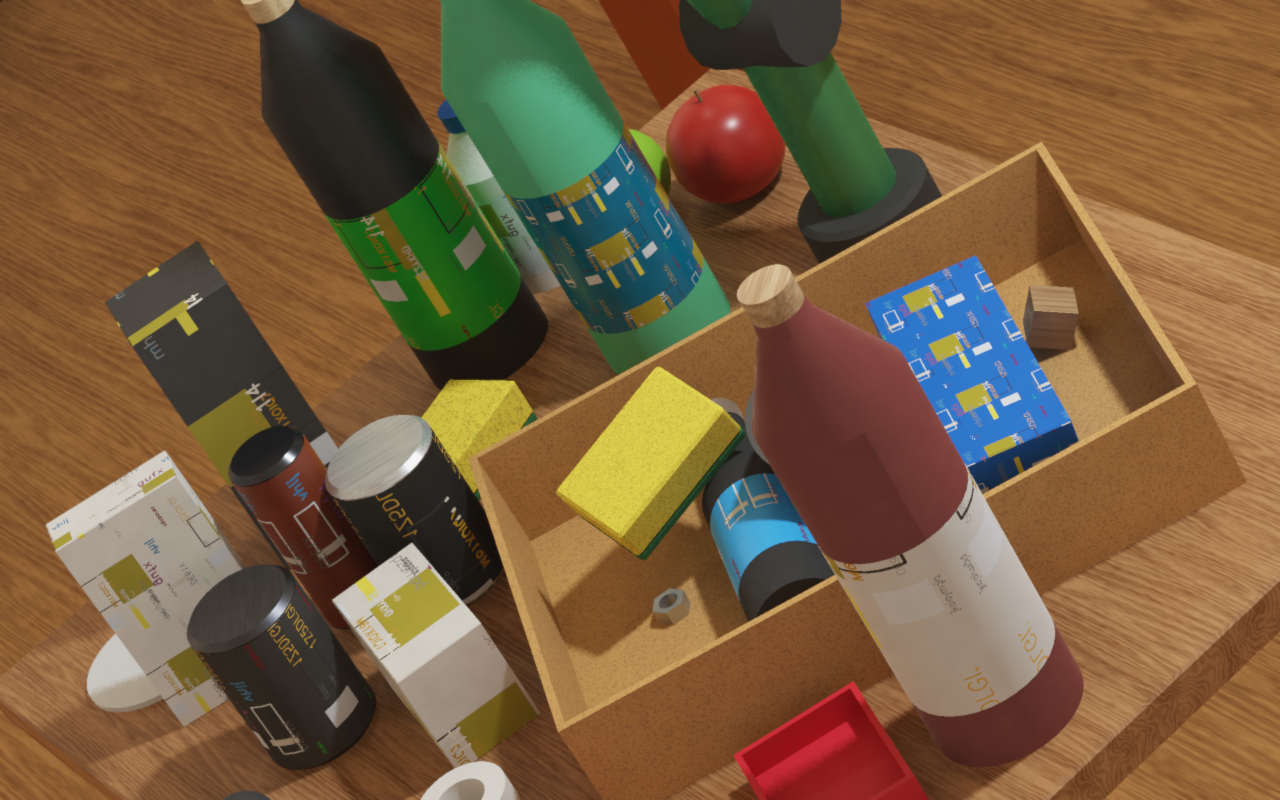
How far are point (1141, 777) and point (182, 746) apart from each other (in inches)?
42.16

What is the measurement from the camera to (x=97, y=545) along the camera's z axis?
2.548 m

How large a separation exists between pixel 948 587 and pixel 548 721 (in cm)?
36.8

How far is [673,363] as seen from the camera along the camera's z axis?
2.554 m

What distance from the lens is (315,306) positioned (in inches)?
182.39

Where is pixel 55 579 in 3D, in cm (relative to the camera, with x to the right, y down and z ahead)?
(-62.3, 19.1, 444.9)

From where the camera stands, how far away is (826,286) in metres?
2.549

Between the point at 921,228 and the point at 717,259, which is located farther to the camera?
the point at 717,259

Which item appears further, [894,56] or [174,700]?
[894,56]

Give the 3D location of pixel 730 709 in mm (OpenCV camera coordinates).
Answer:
(50, 172, 2327)

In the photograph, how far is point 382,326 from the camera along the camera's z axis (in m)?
4.532

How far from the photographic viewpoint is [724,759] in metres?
2.343

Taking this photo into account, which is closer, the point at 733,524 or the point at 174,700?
the point at 733,524

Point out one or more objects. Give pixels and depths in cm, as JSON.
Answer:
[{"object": "can", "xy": [414, 503], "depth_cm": 253.2}, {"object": "bottle", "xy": [906, 529], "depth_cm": 214.3}]

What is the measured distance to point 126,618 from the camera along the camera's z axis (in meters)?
2.577

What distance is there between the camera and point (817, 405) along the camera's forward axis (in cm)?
210.8

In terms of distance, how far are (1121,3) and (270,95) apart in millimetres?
1845

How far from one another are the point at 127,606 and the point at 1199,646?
0.703m
